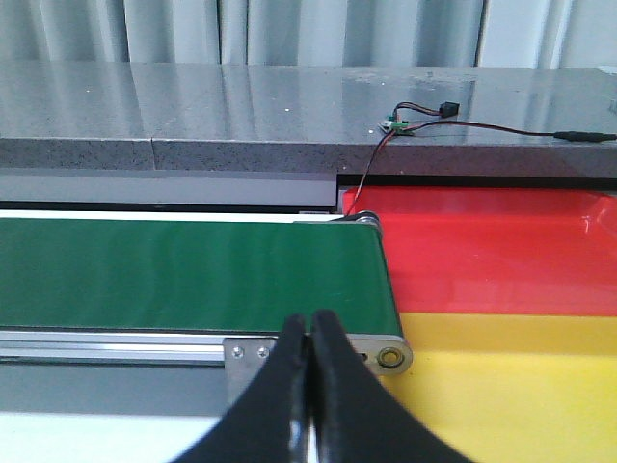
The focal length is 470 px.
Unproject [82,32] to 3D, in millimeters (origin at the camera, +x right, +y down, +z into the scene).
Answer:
(-524, -432, 1090)

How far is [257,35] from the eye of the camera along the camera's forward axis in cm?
106.4

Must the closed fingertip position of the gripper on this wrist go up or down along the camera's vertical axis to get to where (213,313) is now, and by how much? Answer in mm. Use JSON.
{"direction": "down", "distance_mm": 29}

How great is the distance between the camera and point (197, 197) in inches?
24.16

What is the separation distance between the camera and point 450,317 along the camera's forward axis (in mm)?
369

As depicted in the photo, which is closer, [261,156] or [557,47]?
[261,156]

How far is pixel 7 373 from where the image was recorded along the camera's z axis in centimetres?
31.3

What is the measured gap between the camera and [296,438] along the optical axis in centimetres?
6.6

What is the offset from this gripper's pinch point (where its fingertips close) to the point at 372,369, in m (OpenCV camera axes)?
(0.037, 0.061, 0.178)

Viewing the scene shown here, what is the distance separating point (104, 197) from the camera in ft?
2.03

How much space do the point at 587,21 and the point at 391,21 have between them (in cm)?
42.0

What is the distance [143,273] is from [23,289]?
79 millimetres

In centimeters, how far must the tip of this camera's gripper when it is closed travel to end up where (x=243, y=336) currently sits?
18.8

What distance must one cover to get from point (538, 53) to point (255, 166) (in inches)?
31.75

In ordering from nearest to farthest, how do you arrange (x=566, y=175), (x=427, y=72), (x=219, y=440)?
(x=219, y=440), (x=566, y=175), (x=427, y=72)

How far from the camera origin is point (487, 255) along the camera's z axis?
1.677 feet

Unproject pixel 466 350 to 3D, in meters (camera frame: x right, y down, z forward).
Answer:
(0.121, 0.101, 0.372)

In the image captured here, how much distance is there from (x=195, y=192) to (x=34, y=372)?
1.079 feet

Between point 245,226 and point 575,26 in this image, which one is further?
point 575,26

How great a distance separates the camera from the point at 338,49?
1.08 m

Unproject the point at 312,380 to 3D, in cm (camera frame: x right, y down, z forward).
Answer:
(0.0, 3.0, 9.1)

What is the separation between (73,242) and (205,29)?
0.80 meters

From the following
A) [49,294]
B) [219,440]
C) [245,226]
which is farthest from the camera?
[245,226]

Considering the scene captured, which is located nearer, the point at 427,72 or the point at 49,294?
the point at 49,294

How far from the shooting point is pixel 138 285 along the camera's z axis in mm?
339

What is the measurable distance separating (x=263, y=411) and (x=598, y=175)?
1.952 ft

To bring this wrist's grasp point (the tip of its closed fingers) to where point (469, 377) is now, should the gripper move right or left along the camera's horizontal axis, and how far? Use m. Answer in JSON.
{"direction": "right", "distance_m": 0.115}
